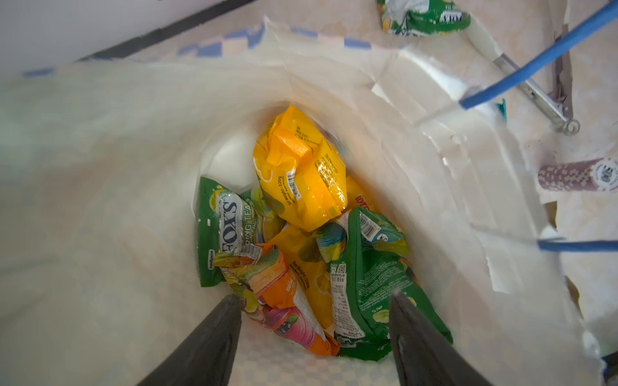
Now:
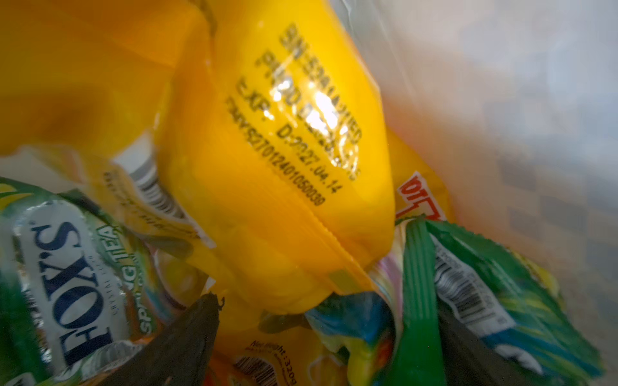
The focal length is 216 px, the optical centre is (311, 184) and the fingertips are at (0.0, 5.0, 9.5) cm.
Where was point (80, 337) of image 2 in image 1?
[227, 247]
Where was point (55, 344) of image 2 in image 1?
[221, 245]
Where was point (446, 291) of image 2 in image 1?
[363, 229]
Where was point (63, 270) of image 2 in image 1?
[228, 219]
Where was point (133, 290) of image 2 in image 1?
[247, 234]
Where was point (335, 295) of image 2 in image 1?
[330, 221]
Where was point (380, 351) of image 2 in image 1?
[342, 244]
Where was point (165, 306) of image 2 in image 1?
[261, 240]
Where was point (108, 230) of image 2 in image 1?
[248, 206]
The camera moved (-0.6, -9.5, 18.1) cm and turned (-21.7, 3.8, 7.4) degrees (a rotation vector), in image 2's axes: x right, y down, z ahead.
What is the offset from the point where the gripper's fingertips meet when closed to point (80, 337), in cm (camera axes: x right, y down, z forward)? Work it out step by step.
Match in image 1: (227, 247)
Lens distortion: small
Corrected for the turn = (227, 247) rotated by (21.7, -3.8, -7.4) degrees = (218, 175)
Shift in y = 175 - 337 = -162 px
Pixels from centre = 175 - 184 = -9 px
Depth = (focal length * move down - pixels from centre * move ahead) / shift = (216 * (-9.5) - (-9) * 18.1) / (-162) = (-2052 - (-162.9)) / (-162) = -1889.1 / (-162) = 11.7 cm
Right of the camera ≈ -12.5 cm
Down from the camera ≈ 7.8 cm
Offset = (right, down, depth) - fingertips = (-12.5, 7.8, 11.7) - (0.0, 5.0, 9.5) = (-12.5, 2.8, 2.2) cm
If I closed now, would that point be between the fingertips? no
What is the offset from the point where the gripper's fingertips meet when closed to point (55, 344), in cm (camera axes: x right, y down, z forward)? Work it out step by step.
Match in image 1: (221, 245)
Lens distortion: small
Corrected for the turn = (221, 245) rotated by (21.7, -3.8, -7.4) degrees = (211, 174)
Shift in y = 174 - 344 = -170 px
Pixels from centre = 174 - 184 = -10 px
Depth = (focal length * move down - pixels from centre * move ahead) / shift = (216 * (-9.5) - (-10) * 18.1) / (-170) = (-2052 - (-181)) / (-170) = -1871 / (-170) = 11.0 cm
Right of the camera ≈ -13.1 cm
Down from the camera ≈ 7.7 cm
Offset = (right, down, depth) - fingertips = (-13.1, 7.7, 11.0) - (0.0, 5.0, 9.5) = (-13.1, 2.7, 1.5) cm
If I closed now, would that point be between the fingertips? no
